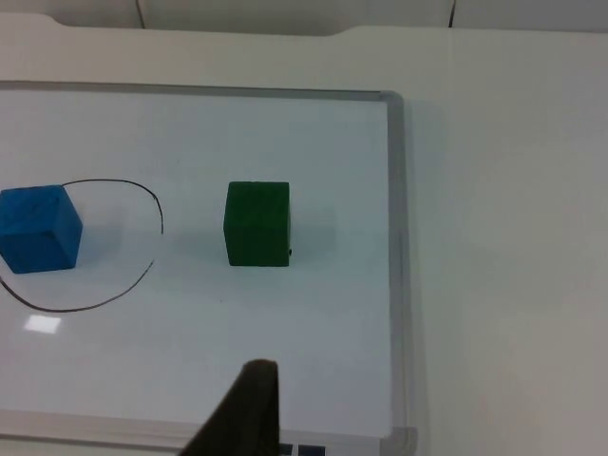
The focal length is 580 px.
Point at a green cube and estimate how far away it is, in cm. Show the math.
Position in the image: (256, 216)
Opposite edges: (255, 265), (258, 181)
Size in the image = sqrt((258 - 255)^2 + (265 - 181)^2) = 84 px
True size ≈ 6.7 cm
Depth = focal length * true size / size in the image = 580 * 6.7 / 84 = 46.3 cm
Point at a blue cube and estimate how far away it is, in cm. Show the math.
Position in the image: (41, 225)
Opposite edges: (41, 186), (41, 271)
Size in the image = 271 - 186 = 85 px
True size ≈ 6.7 cm
Depth = focal length * true size / size in the image = 580 * 6.7 / 85 = 45.7 cm
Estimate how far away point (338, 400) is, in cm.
39.6
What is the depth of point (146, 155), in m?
0.56
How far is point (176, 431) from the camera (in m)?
0.38
